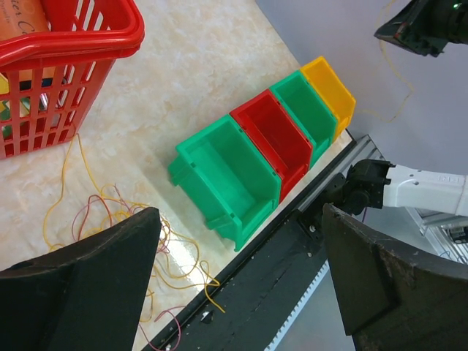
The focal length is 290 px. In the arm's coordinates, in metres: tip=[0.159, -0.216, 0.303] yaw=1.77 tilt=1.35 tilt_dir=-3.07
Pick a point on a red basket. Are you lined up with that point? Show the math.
Red basket: pixel (93, 33)
Spot straight below the gripper: (129, 272)
Offset right in the picture: about -0.094 m
Offset up in the picture: about 0.128 m
Picture right, in the arm's axes = (cos(yaw), sin(yaw)) = (cos(1.77), sin(1.77)) = (-0.198, 0.980)
Picture up, in the arm's axes = (-sin(yaw), cos(yaw)) = (-0.980, -0.198)
Move = offset right * picture right + offset up * picture up = -0.094 * (-0.198, 0.980) + 0.128 * (-0.980, -0.198) = (-0.107, -0.117) m
New position = tip + move = (0.159, -0.216) + (-0.107, -0.117) = (0.052, -0.333) m
Length of the move = sqrt((-0.107)^2 + (-0.117)^2) = 0.159 m
Lined up (within 0.02 m)? 0.159 >= 0.02, so no
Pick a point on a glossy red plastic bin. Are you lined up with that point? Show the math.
Glossy red plastic bin: pixel (262, 117)
Spot straight below the gripper: (129, 272)
Offset right in the picture: about 0.199 m
Offset up in the picture: about 0.307 m
Picture right, in the arm's axes = (cos(yaw), sin(yaw)) = (cos(1.77), sin(1.77)) = (-0.198, 0.980)
Picture up, in the arm's axes = (-sin(yaw), cos(yaw)) = (-0.980, -0.198)
Move = offset right * picture right + offset up * picture up = 0.199 * (-0.198, 0.980) + 0.307 * (-0.980, -0.198) = (-0.340, 0.134) m
New position = tip + move = (0.159, -0.216) + (-0.340, 0.134) = (-0.181, -0.082) m
Length of the move = sqrt((-0.340)^2 + 0.134^2) = 0.365 m
Lined up (within 0.02 m)? 0.365 >= 0.02, so no
